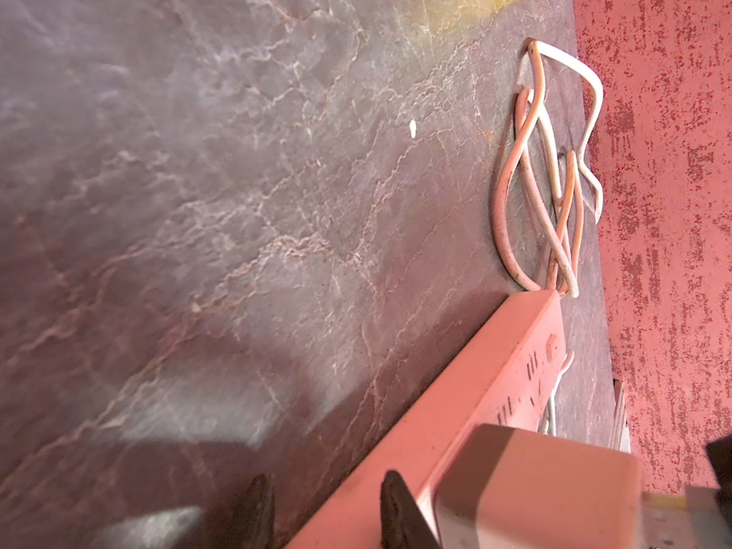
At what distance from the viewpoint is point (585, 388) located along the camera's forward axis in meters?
0.44

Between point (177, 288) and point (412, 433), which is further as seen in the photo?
point (412, 433)

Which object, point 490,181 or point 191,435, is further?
point 490,181

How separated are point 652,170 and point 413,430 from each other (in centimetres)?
60.2

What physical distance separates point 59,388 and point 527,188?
29.3 cm

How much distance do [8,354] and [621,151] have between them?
0.69 metres

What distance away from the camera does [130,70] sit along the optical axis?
0.07 metres

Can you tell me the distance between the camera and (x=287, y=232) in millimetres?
107

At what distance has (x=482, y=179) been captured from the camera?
0.23 m

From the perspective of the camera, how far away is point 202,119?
0.289 ft

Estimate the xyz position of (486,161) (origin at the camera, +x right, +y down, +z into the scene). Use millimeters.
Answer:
(72, -64, 237)

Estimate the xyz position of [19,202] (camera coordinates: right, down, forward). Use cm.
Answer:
(-6.1, -1.2, 5.9)

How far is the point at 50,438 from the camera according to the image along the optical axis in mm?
61

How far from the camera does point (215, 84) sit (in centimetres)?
9.1

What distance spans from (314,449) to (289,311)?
40 mm

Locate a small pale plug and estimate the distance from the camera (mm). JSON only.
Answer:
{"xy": [544, 507], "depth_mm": 102}

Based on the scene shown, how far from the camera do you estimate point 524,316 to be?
210mm

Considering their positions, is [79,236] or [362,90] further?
[362,90]
